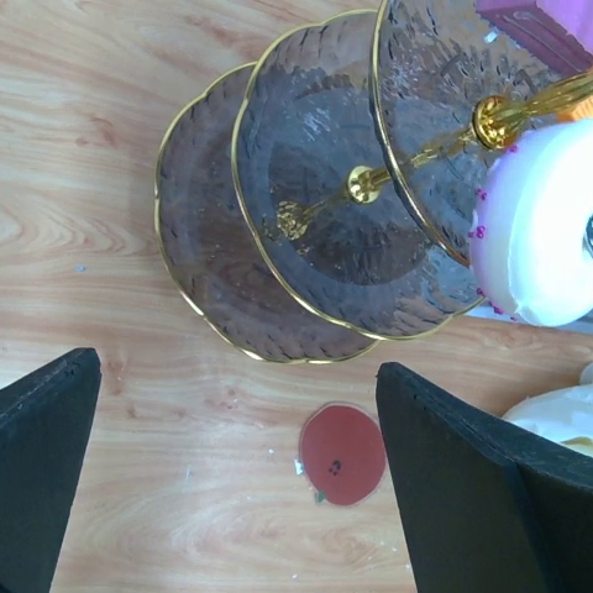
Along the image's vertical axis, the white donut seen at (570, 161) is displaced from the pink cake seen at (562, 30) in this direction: down.
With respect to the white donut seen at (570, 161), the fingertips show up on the left side of the frame.
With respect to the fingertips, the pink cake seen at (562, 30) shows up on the right side of the frame.
